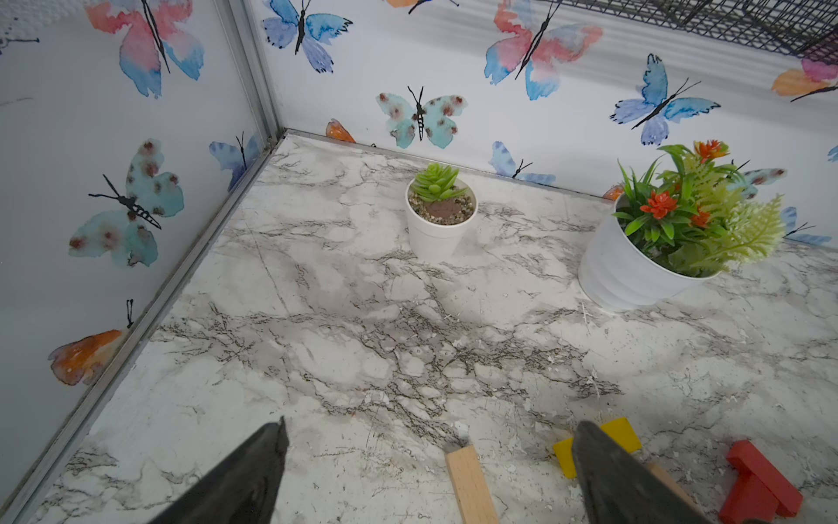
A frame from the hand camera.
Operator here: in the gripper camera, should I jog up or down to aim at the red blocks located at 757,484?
In the wrist camera frame, the gripper points at the red blocks located at 757,484 by going down.

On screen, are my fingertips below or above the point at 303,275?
The fingertips appear below the point at 303,275 in the image.

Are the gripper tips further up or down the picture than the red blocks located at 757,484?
In the picture, the gripper tips appear further up.

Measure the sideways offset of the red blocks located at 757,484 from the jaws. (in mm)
The left-right offset of the red blocks located at 757,484 with respect to the end effector is 356 millimetres right.

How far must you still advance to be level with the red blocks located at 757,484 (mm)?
Projected onto the approach axis, the distance from the fingertips to the red blocks located at 757,484 comes to 117 millimetres.

